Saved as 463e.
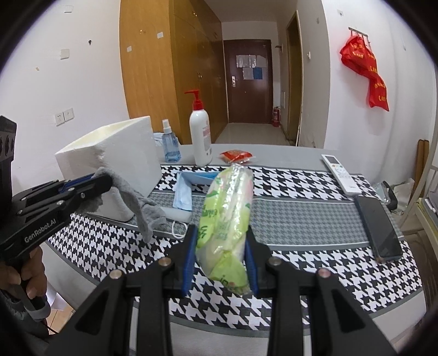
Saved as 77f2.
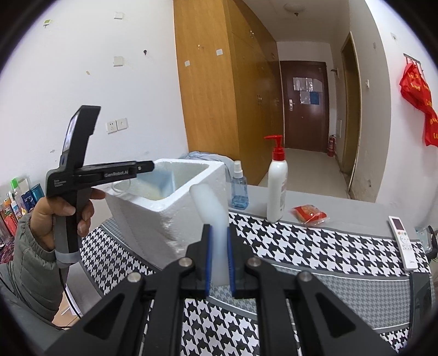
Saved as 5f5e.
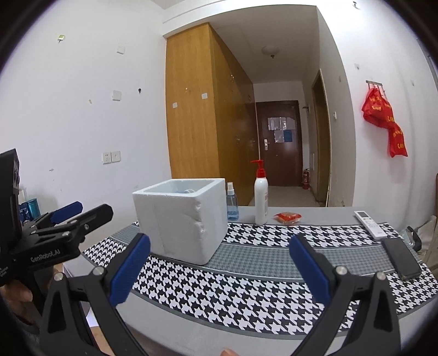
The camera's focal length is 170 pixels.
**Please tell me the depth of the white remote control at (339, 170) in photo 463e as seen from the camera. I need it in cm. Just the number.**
35

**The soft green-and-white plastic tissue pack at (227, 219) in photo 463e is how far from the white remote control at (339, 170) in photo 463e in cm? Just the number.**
39

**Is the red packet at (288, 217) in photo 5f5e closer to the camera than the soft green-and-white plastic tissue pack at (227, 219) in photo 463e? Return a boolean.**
false

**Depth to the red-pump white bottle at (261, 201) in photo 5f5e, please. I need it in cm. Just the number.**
48

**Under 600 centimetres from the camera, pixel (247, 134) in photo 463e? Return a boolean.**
true

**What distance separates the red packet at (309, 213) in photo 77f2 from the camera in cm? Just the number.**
35

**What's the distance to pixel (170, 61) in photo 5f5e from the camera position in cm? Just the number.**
151

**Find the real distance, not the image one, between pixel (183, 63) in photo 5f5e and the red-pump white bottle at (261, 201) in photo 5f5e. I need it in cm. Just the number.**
180

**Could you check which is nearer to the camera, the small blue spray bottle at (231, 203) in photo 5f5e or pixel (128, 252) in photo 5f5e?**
pixel (128, 252) in photo 5f5e

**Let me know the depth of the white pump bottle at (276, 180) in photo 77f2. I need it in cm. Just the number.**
33

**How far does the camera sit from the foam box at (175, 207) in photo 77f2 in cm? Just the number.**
20

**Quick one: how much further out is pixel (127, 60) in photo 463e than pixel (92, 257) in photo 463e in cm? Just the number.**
89

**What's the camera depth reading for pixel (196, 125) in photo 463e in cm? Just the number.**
38

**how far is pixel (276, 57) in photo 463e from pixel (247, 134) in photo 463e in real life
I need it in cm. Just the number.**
194

